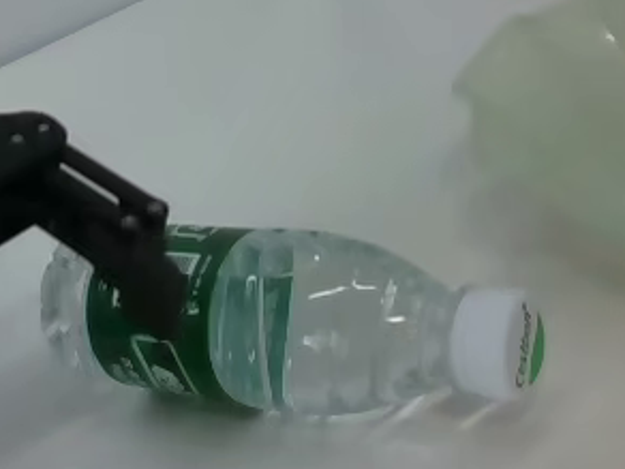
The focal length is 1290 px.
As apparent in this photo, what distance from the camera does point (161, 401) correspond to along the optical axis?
467mm

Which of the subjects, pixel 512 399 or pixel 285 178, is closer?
pixel 512 399

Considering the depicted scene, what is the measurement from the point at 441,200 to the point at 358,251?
0.416ft

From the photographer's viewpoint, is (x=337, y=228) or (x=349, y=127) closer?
(x=337, y=228)

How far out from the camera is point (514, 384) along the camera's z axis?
0.384 meters

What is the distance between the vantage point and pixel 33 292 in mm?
564

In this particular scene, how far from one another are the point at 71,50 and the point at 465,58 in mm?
299

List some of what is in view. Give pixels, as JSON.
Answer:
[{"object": "clear water bottle", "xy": [296, 320]}]

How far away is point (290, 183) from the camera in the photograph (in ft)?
1.936

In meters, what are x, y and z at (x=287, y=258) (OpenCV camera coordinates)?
(-0.008, 0.008, 0.415)

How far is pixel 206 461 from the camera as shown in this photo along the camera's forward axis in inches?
16.96

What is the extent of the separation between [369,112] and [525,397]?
244mm

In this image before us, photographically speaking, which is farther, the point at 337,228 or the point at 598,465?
the point at 337,228

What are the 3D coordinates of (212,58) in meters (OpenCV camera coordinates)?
(-0.058, -0.103, 0.755)

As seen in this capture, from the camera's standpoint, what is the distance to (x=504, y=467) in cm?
39.3

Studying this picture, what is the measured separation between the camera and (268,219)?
56.4 centimetres

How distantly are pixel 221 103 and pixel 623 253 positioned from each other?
0.283 m

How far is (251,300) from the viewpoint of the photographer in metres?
0.412
